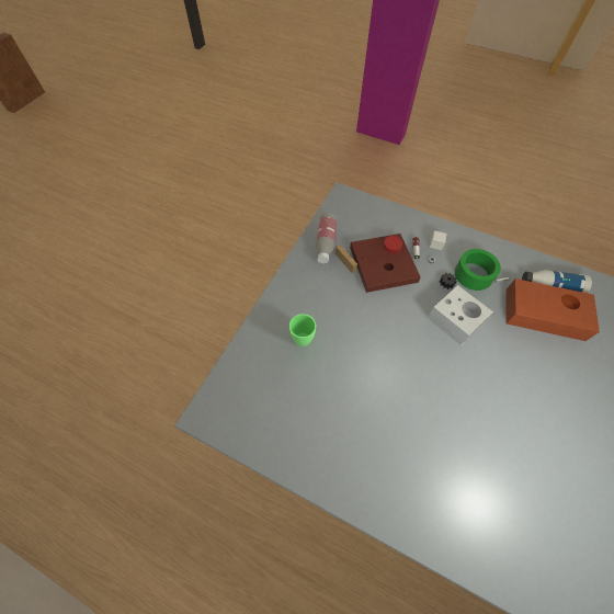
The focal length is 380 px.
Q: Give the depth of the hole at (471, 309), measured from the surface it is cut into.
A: about 3.8 centimetres
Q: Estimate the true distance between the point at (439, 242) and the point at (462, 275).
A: about 11.8 centimetres
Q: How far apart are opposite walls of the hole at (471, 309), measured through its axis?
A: about 4.6 centimetres
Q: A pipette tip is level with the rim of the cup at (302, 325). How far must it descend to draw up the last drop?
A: about 6.9 centimetres
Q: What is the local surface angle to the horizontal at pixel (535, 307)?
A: about 0 deg
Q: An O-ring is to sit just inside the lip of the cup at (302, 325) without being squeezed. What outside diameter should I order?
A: about 5.6 centimetres
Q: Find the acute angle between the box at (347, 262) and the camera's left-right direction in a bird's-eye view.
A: about 57 deg
